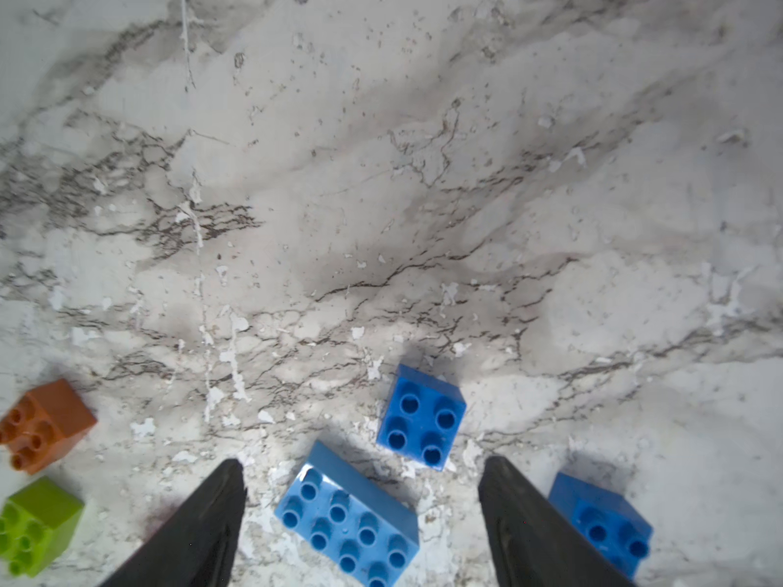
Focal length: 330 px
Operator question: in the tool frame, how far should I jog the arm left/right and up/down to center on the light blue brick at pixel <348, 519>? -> left 0.4 cm, down 6.7 cm
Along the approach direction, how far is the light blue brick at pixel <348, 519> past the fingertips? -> approximately 2.9 cm
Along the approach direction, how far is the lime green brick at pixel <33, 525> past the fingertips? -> approximately 4.1 cm
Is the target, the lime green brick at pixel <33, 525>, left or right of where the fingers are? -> left
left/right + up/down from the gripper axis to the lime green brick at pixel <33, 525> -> left 17.2 cm, down 9.4 cm
